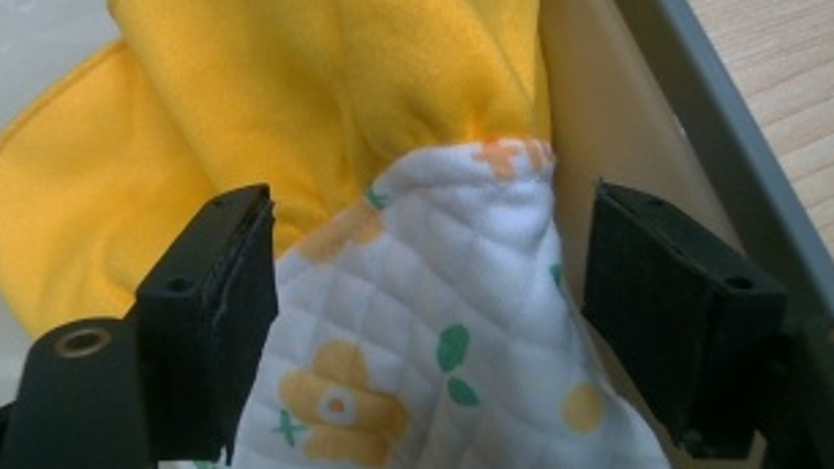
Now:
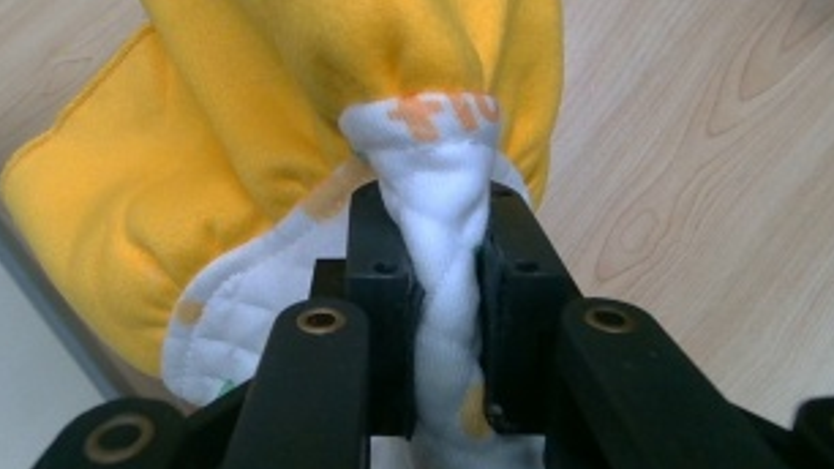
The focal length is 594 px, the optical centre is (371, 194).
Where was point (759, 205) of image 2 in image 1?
out of view
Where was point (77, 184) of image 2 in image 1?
moved
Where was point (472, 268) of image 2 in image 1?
moved
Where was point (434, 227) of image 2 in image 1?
moved
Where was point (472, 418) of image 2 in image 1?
moved
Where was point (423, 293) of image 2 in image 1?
moved
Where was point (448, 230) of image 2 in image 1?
moved
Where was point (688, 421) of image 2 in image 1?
on the gripper
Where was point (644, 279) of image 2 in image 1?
out of view
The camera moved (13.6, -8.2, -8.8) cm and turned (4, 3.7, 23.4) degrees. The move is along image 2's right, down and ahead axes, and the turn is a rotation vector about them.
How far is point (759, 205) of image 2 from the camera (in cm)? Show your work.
Match in image 1: out of view, so can't triangulate
Depth by eye ≈ 28.6 cm
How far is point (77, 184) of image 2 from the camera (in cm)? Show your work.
Match in image 1: it moved, so can't triangulate
Depth by eye ≈ 16.0 cm
